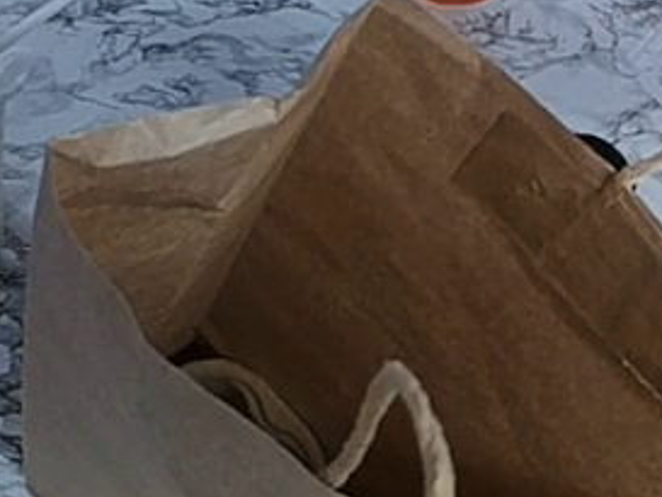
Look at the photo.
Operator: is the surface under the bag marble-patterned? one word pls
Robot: Yes
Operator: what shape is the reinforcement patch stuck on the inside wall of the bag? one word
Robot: Rectangular
Operator: Need depth of the brown bag located at (561, 316) from the camera. Measure in cm.
Robot: 24.1
Operator: Point (449, 226) is less than 30 cm from camera, true? Write 1 for yes and 0 for no.
Robot: 1
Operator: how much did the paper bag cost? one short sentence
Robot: Can't tell the bag's price from a photo.
